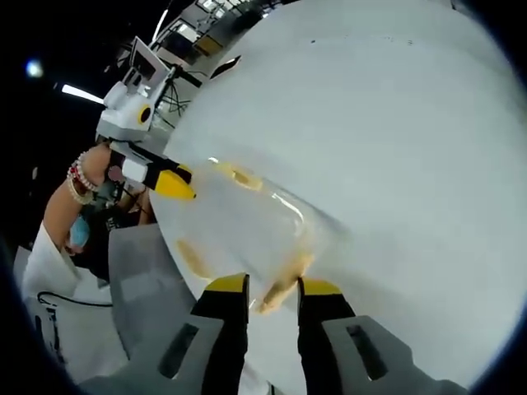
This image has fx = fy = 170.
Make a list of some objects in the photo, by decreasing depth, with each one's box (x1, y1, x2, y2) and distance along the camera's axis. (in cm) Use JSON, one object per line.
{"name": "black smartphone", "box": [210, 55, 241, 80], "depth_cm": 44.2}
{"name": "clear plastic container", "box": [176, 160, 339, 313], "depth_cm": 25.2}

